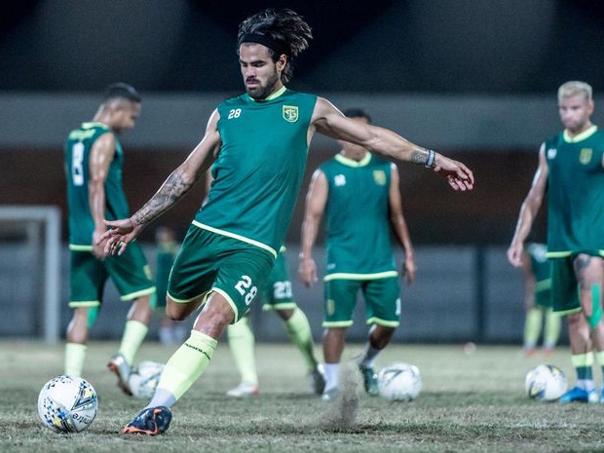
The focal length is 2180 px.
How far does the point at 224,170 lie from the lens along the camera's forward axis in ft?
36.1

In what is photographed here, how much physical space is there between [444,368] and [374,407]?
11122 mm

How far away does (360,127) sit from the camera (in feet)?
36.3

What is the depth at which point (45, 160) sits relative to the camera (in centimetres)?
3927

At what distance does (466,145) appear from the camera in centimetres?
3436

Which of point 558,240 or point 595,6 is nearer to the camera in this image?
point 558,240

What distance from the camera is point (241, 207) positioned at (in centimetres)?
1083

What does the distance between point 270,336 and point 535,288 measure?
9.37 m

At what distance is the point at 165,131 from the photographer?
117ft

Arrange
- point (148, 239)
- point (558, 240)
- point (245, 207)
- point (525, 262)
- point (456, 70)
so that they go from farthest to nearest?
point (148, 239) > point (525, 262) > point (456, 70) > point (558, 240) > point (245, 207)

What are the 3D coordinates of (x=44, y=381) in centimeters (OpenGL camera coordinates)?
(-233, -140, -1976)

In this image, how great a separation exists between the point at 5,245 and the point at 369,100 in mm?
12266

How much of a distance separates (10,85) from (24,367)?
10041mm

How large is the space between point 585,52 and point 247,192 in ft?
70.8

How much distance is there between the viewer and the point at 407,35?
29.9 meters

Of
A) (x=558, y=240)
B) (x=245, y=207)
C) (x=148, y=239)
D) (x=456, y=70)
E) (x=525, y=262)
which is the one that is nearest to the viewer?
(x=245, y=207)

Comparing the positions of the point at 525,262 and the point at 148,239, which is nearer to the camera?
the point at 525,262

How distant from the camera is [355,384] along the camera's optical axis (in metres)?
10.9

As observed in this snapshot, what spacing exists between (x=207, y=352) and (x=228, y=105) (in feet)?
5.06

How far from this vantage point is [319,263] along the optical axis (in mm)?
41593

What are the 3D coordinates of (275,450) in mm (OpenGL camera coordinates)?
(-113, -946, -9212)

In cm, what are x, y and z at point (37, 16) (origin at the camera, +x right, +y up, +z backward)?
(-338, 269, -2792)
